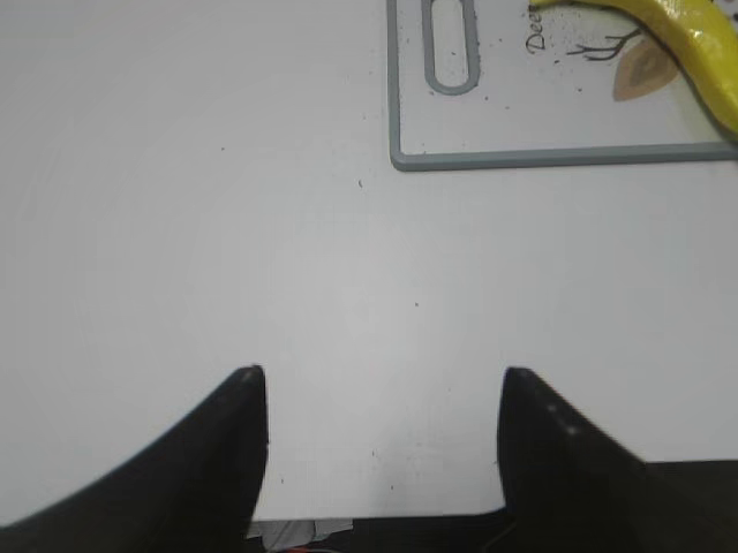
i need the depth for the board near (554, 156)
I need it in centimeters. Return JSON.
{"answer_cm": 38.8}

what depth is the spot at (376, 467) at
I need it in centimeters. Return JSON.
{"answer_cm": 32.9}

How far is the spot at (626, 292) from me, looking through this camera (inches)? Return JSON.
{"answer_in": 14.1}

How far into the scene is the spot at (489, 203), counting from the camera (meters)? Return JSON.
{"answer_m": 0.386}

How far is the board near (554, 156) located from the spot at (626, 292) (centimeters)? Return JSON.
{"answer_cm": 10.2}

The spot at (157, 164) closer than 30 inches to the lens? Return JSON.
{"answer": true}

